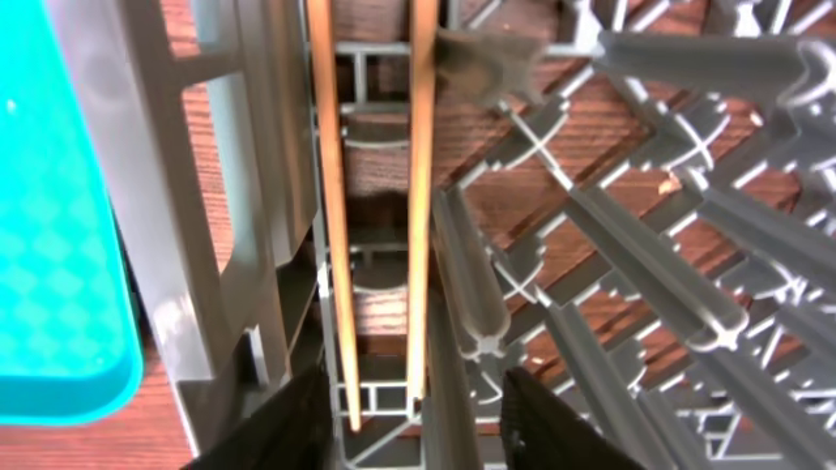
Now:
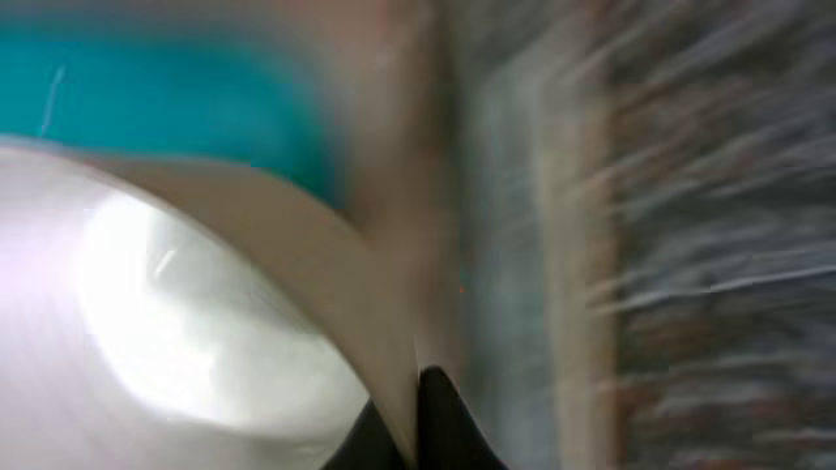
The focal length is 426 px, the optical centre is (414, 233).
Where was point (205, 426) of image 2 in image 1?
out of view
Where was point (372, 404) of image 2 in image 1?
on the gripper
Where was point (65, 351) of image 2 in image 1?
out of view
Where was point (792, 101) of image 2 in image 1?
out of view
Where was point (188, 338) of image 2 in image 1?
out of view
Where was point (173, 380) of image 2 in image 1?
out of view
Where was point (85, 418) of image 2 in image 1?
out of view
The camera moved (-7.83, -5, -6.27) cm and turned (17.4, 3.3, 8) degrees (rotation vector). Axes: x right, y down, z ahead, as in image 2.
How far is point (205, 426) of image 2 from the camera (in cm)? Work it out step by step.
Match in image 1: out of view, so can't triangulate
Estimated depth ≈ 12.9 cm
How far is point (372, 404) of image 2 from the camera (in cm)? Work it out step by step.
Match in image 1: it moves with the camera, so can't triangulate
Estimated depth ≈ 7.2 cm
